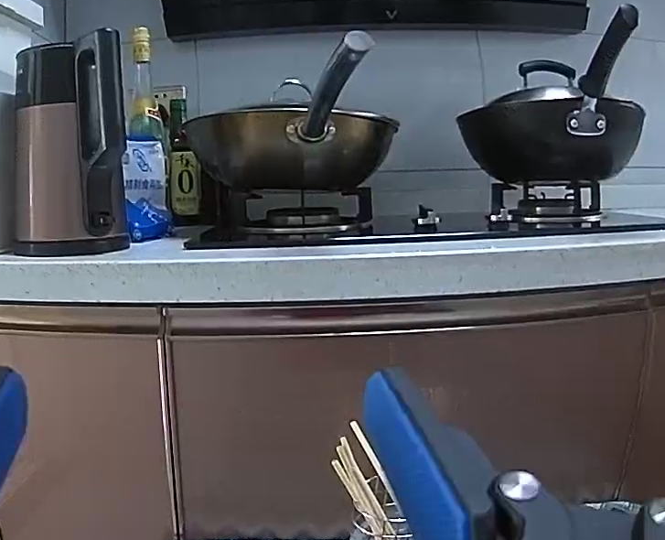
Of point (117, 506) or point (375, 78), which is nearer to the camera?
point (117, 506)

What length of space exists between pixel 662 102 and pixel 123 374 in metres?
1.280

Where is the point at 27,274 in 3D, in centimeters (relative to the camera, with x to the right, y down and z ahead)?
(-32.5, 0.9, 54.3)

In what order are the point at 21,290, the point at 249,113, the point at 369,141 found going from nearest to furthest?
the point at 21,290
the point at 249,113
the point at 369,141

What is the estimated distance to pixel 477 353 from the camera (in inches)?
23.27

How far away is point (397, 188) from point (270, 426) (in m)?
0.666

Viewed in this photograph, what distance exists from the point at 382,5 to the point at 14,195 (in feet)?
2.545

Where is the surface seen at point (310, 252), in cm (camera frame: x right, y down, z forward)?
(-2.3, -1.9, 60.1)

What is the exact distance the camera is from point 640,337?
60.6cm

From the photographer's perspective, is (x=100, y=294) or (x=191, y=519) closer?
(x=100, y=294)

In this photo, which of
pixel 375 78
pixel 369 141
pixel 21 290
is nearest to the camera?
pixel 21 290

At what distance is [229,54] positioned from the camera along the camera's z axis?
42.12 inches

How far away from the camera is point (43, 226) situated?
0.586 m

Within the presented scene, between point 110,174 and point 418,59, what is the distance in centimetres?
74.0

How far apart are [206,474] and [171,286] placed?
0.222 meters

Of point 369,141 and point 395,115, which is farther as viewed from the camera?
point 395,115

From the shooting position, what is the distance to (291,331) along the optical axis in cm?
57.4

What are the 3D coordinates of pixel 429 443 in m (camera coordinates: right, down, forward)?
(0.019, 0.032, 0.100)

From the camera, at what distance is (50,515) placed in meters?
0.599

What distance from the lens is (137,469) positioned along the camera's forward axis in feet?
1.945

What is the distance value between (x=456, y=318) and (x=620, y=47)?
0.367m

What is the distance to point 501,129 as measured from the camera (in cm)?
77.5

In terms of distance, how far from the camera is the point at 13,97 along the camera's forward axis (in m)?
0.616
